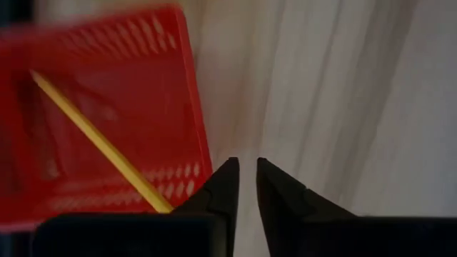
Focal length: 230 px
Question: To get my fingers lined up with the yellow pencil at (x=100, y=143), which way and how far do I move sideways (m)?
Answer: Looks like 0.094 meters left.

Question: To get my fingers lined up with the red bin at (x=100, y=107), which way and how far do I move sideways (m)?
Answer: Looks like 0.109 meters left.

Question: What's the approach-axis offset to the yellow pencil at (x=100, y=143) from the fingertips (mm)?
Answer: Close to 40 millimeters.

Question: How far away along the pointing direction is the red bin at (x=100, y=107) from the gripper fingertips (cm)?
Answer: Roughly 7.4 centimeters ahead of the tips.

